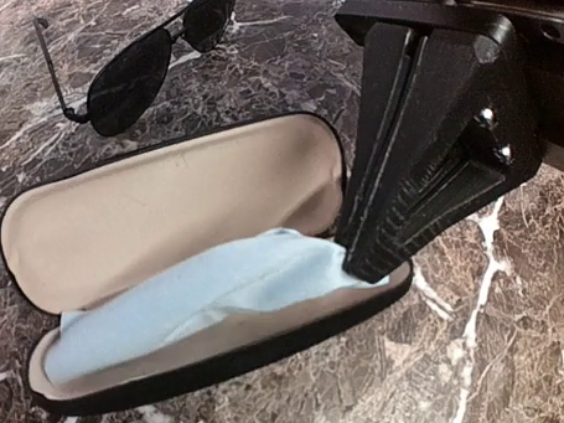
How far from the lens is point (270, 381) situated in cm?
17.6

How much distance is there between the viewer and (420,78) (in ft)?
0.372

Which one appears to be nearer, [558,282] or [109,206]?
[109,206]

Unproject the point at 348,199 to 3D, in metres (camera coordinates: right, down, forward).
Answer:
(0.021, -0.004, 0.133)

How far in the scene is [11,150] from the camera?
0.207 meters

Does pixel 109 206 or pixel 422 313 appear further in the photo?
pixel 422 313

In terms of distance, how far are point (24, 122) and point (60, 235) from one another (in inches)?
4.07

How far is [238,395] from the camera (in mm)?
171

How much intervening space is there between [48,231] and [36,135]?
0.087 m

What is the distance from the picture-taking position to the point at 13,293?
17.1 centimetres

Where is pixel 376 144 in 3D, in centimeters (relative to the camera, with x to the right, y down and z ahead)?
(2.9, -2.0, 12.6)

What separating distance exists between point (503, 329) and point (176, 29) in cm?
24.2

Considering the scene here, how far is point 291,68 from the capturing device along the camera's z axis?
27.4 cm

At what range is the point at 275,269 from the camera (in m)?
0.132

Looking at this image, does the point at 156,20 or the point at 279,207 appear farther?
the point at 156,20

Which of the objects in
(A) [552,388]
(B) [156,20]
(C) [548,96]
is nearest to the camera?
(C) [548,96]

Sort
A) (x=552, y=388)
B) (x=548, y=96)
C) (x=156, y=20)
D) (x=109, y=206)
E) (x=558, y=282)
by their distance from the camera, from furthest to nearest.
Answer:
(x=156, y=20), (x=558, y=282), (x=552, y=388), (x=109, y=206), (x=548, y=96)

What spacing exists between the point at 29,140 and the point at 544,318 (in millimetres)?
321

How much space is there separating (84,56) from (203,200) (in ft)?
0.516

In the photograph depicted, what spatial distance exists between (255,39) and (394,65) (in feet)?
0.610

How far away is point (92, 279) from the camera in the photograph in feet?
0.552

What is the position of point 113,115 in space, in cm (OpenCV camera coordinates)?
(-8.7, -5.1, 20.7)

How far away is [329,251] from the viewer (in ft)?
0.435
